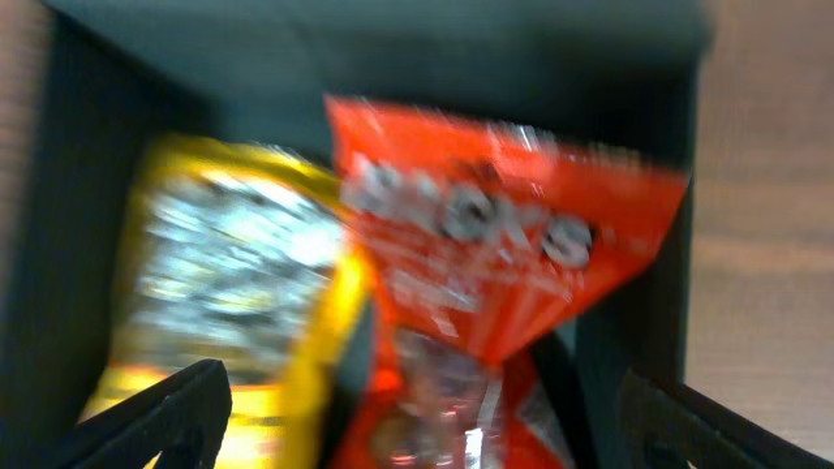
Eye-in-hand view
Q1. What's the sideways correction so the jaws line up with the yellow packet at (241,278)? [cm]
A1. left 6.7

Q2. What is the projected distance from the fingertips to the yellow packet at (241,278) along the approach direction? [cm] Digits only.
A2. 6.6

